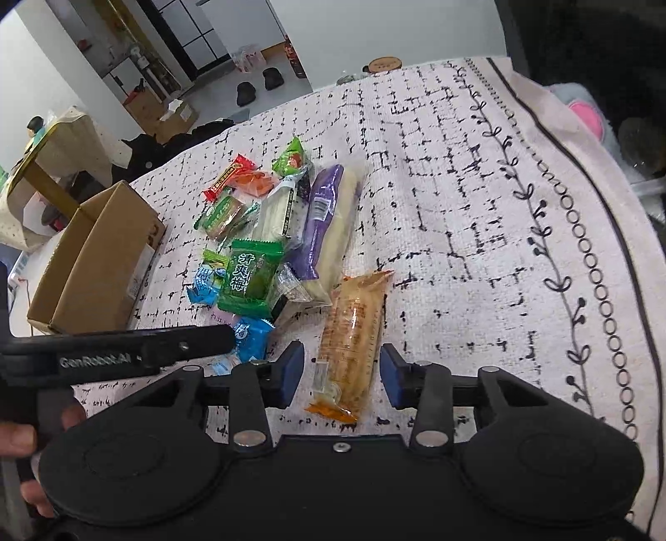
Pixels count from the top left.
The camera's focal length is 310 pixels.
What distance separates point 461,213 from the camera?
A. 5in B. 9in
B
Find out if point 460,259 is farther than 20in from the camera
A. Yes B. No
B
From where this photo was taken, how far away is point 383,12?
A. 36in B. 24in C. 53in
A
Is it point 155,173 or point 146,336 that's farther from the camera?
A. point 146,336 B. point 155,173
B
What distance separates point 383,12 from point 461,213?
A. 24in B. 48in
B
